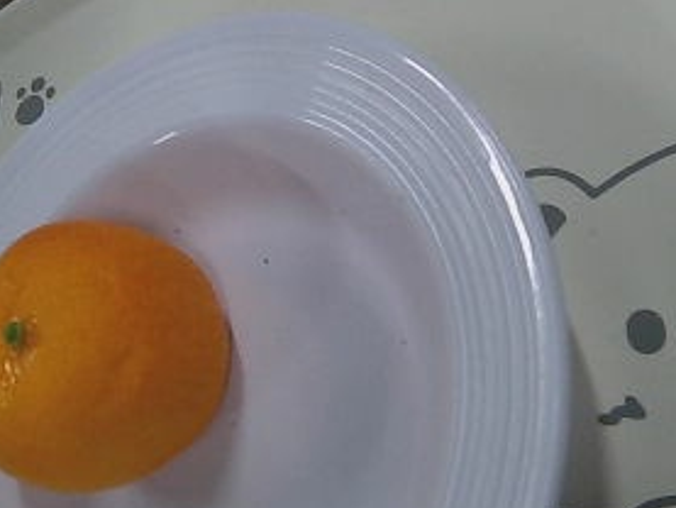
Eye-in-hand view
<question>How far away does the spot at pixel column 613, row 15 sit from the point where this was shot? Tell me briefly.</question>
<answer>Estimated at 292 mm.</answer>
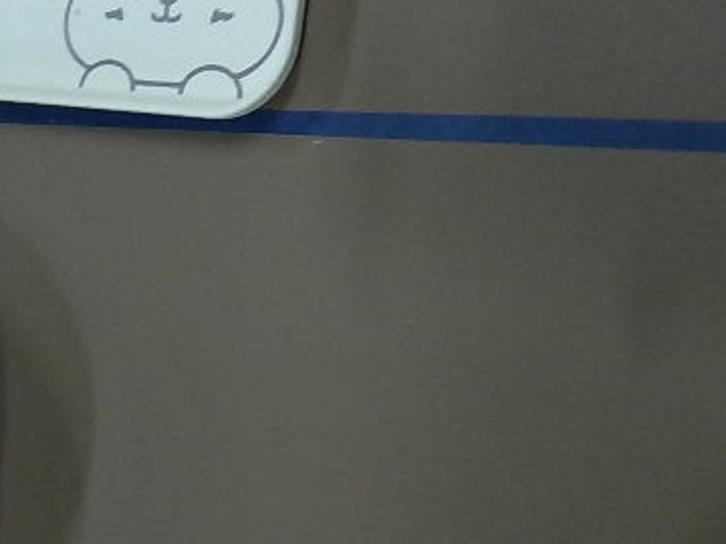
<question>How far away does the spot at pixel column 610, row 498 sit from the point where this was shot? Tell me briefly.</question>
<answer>Estimated at 299 mm.</answer>
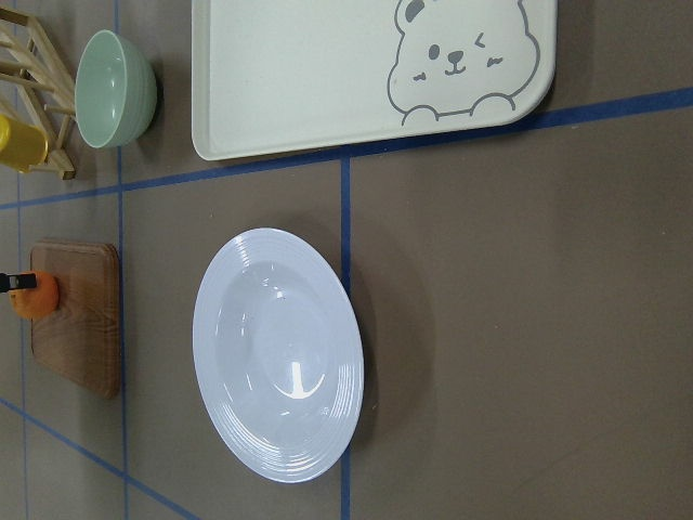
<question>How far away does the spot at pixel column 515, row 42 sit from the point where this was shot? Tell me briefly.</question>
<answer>Estimated at 323 mm.</answer>
